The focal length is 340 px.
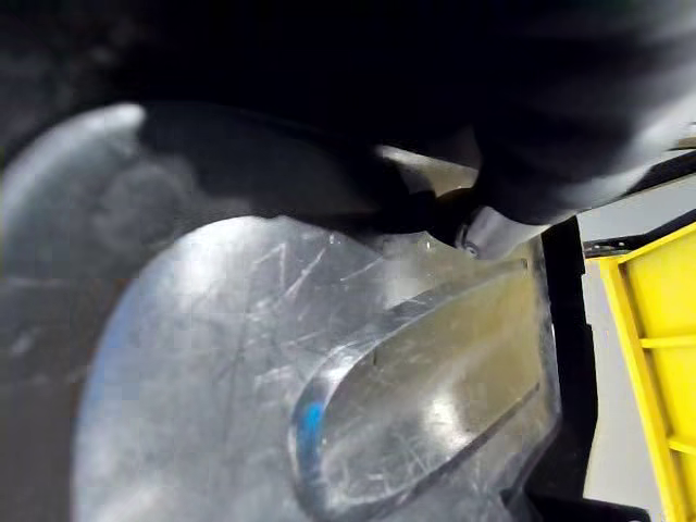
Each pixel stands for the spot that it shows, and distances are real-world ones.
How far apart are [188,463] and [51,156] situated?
0.177 ft

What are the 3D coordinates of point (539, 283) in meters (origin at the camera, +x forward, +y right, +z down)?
(0.227, 0.126, 0.001)

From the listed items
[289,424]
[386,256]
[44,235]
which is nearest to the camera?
[44,235]

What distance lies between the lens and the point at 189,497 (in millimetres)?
64

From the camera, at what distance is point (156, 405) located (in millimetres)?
56

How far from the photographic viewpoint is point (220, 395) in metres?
0.063

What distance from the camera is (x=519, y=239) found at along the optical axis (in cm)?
8.0

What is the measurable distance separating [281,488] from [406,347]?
5.6 cm

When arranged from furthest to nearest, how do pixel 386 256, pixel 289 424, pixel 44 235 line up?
pixel 386 256, pixel 289 424, pixel 44 235

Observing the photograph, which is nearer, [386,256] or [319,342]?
[319,342]

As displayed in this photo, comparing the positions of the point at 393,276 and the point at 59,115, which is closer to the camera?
the point at 59,115

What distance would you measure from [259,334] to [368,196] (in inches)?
1.98

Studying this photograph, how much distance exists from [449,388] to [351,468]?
0.063m

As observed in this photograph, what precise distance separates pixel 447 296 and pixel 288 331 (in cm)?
7.9

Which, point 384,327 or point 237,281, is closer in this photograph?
point 237,281

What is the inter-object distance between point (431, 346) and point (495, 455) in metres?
0.092

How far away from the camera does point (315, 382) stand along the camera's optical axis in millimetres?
80

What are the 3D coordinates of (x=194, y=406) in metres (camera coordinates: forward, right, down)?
(0.060, -0.028, 0.022)

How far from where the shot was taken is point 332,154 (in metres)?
0.082

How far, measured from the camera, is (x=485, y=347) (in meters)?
0.165

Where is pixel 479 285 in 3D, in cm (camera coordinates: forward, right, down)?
(15.3, 5.7, 0.2)

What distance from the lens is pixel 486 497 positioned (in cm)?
16.5

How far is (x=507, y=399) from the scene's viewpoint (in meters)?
0.190
